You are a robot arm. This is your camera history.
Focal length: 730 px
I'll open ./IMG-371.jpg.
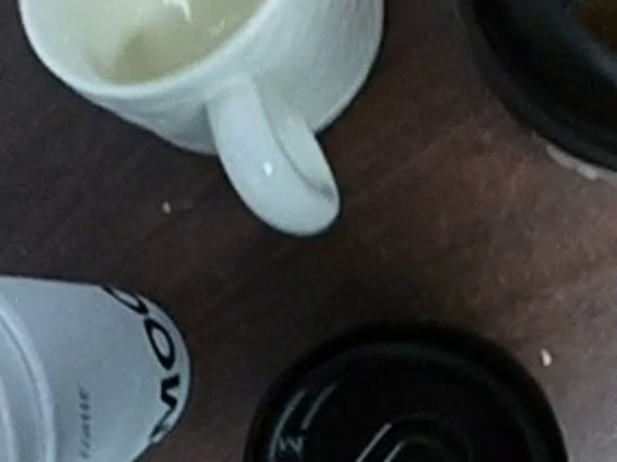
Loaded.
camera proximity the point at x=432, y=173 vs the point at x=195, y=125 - the point at x=195, y=125
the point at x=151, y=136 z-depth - 28.7 centimeters
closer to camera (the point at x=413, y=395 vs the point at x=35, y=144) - the point at x=413, y=395
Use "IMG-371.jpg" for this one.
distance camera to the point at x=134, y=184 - 28.8 centimeters
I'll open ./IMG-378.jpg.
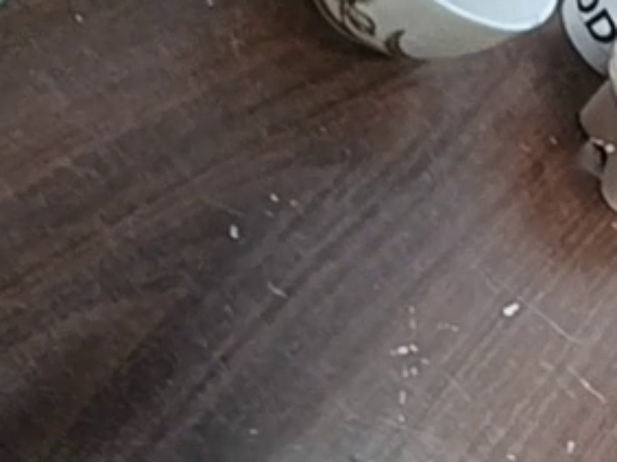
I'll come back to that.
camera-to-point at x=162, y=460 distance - 20.9 centimeters
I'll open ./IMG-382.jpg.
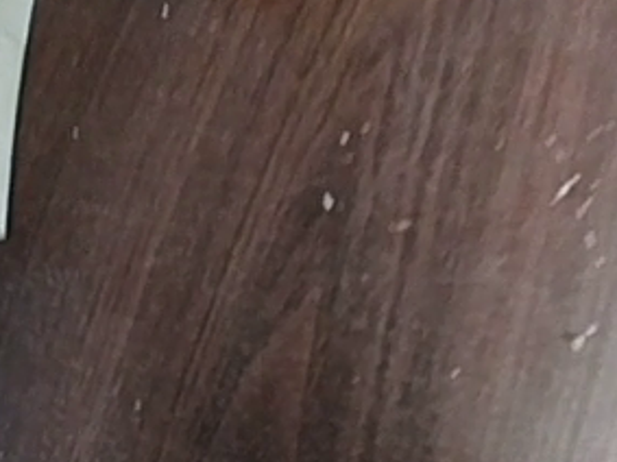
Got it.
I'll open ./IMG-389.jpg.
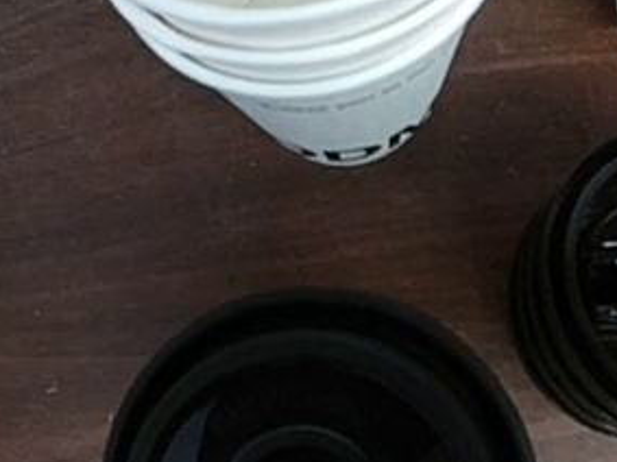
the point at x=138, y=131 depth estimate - 27.2 centimeters
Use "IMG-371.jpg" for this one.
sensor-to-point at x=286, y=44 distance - 20.0 centimeters
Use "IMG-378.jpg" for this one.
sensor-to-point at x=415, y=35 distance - 27.1 centimeters
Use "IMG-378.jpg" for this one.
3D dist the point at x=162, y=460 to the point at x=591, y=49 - 32.6 centimeters
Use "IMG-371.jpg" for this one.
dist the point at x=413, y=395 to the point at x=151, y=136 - 15.3 centimeters
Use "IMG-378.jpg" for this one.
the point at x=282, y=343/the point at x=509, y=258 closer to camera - the point at x=282, y=343
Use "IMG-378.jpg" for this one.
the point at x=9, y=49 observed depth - 23.5 centimeters
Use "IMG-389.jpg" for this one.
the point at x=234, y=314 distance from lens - 13.9 centimeters
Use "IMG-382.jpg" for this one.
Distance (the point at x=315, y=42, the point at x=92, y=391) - 13.9 centimeters
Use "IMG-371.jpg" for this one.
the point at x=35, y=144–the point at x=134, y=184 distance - 5.4 centimeters
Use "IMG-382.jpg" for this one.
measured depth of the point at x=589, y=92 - 23.0 centimeters
